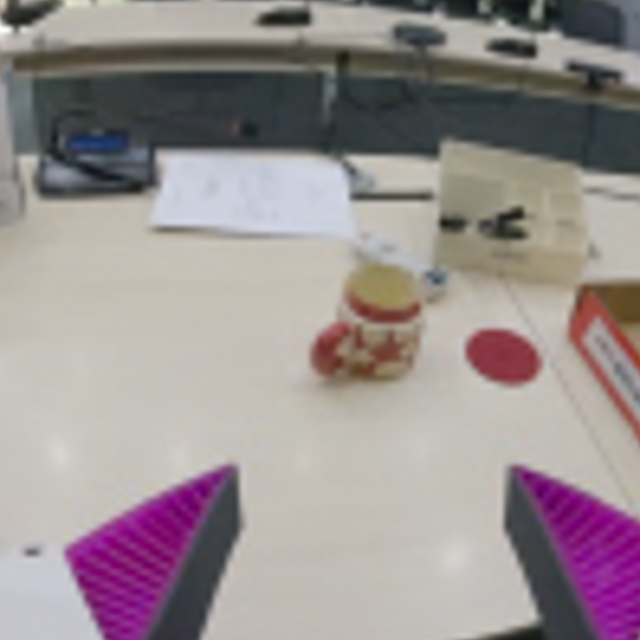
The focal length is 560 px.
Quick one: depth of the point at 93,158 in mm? about 831 mm
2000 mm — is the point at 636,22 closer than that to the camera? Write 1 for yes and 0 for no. 0
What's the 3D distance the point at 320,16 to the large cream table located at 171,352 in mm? about 1998 mm
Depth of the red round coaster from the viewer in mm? about 618 mm
